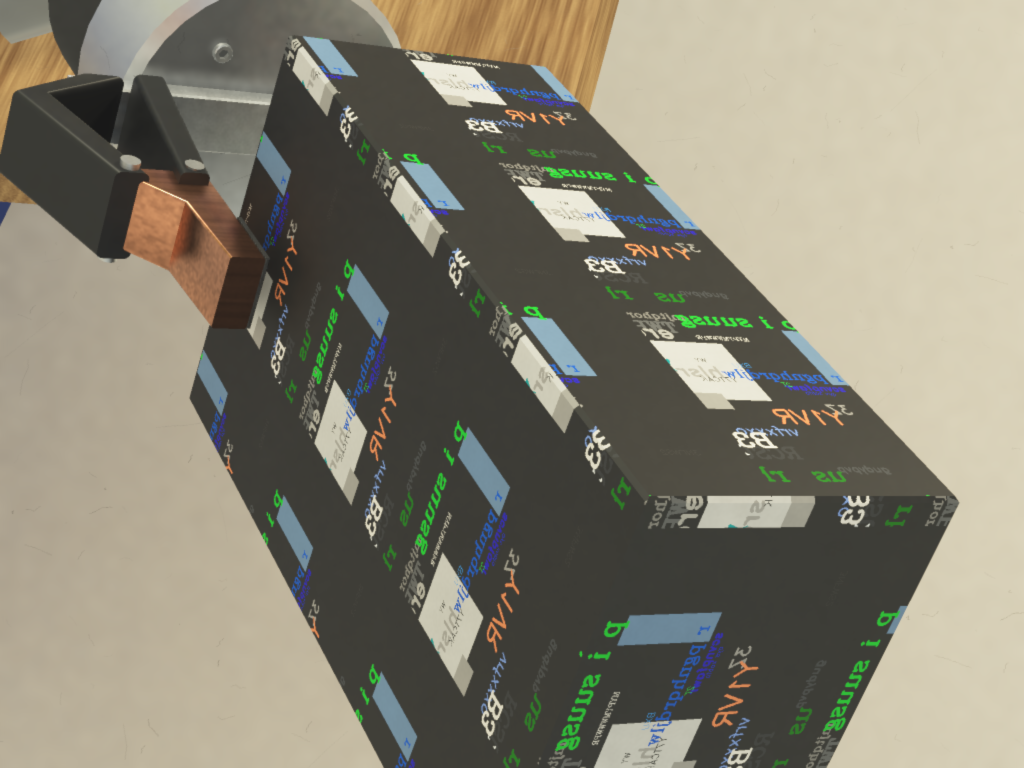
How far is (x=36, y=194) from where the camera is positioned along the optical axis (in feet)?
1.513

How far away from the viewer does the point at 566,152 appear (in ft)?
1.407

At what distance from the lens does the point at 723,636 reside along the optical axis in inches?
13.50

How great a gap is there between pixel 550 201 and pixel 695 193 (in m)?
1.338

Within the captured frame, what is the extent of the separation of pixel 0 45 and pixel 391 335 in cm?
50.1

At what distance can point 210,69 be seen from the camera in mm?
501

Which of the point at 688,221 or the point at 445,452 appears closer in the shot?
the point at 445,452

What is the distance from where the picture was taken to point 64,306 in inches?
68.67

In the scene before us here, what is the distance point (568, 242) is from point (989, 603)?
3.703 feet

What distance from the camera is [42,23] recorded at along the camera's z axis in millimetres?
615

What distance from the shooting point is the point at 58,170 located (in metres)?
0.454

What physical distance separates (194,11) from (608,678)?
22.7cm

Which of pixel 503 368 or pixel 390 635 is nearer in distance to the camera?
pixel 503 368

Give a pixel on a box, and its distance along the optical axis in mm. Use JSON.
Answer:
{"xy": [545, 439], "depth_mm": 343}

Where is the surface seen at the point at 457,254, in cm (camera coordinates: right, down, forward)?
(-1.0, -2.4, 37.1)

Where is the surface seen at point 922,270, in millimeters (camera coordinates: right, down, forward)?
(332, -92, 1645)

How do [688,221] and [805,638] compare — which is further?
[688,221]

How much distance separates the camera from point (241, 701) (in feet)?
4.873
